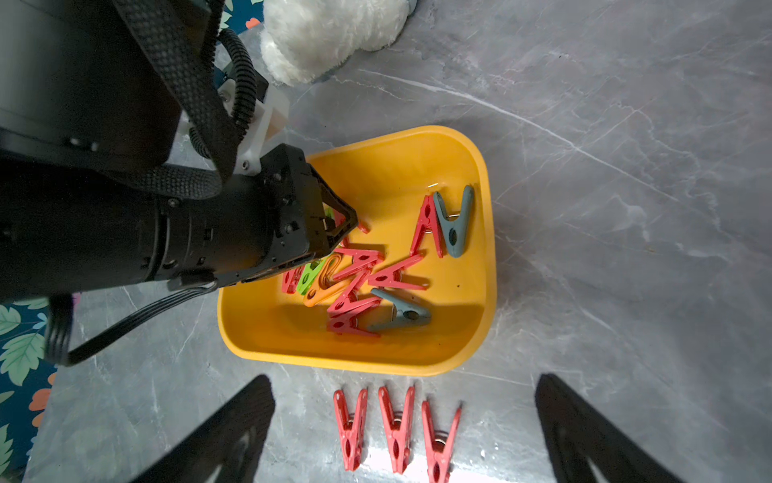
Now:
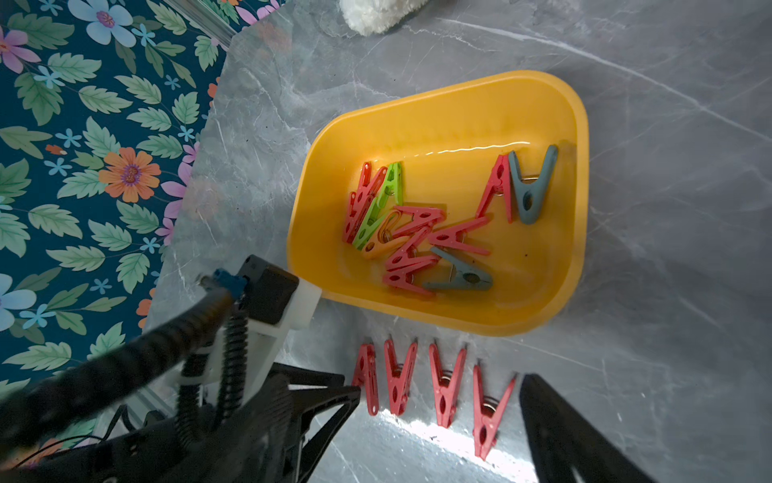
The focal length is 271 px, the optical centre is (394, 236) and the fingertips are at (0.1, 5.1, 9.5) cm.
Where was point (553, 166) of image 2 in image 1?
[470, 203]
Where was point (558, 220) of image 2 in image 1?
[480, 251]
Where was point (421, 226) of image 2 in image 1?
[361, 268]
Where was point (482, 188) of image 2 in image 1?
[413, 227]
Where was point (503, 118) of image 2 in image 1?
[425, 163]
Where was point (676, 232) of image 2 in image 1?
[572, 253]
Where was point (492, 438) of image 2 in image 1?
[445, 473]
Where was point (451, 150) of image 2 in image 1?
[384, 192]
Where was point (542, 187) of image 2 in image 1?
[463, 223]
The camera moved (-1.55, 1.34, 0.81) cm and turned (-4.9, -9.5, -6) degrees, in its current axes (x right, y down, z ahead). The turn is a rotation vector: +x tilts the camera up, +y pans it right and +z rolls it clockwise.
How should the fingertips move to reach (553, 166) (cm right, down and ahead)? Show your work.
Match in image 1: (470, 203)
Lens distortion: small
Without the rotation = (470, 203) rotated by (4.9, 9.5, 6) degrees = (527, 188)
Shift in x = 527 − 553 = -26 px
Pixels from centre = 527 − 394 = 133 px
Depth = (focal length × move right − pixels from centre × move ahead) ÷ shift = (271 × (-1.55) − 133 × 0.81) ÷ (-26) = (-420.05 − 107.73) ÷ (-26) = -527.78 ÷ (-26) = 20.3 cm
Right of the camera ≈ 11.8 cm
Down from the camera ≈ -4.9 cm
From the fingertips = (right, down, depth) − fingertips = (11.8, -4.9, 20.3) − (0.1, 5.1, 9.5) = (11.7, -10.0, 10.8) cm
Would the fingertips close on that exact spot? no
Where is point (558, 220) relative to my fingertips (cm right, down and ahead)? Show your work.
Match in image 1: (480, 251)
Lens distortion: small
Without the rotation = (480, 251) rotated by (4.9, 9.5, 6) degrees = (531, 240)
Shift in x = 531 − 558 = -27 px
Pixels from centre = 531 − 394 = 137 px
Depth = (focal length × move right − pixels from centre × move ahead) ÷ shift = (271 × (-1.55) − 137 × 0.81) ÷ (-27) = (-420.05 − 110.97) ÷ (-27) = -531.02 ÷ (-27) = 19.7 cm
Right of the camera ≈ 11.9 cm
Down from the camera ≈ -1.0 cm
From the fingertips = (right, down, depth) − fingertips = (11.9, -1.0, 19.7) − (0.1, 5.1, 9.5) = (11.8, -6.1, 10.2) cm
Would the fingertips close on that exact spot? no
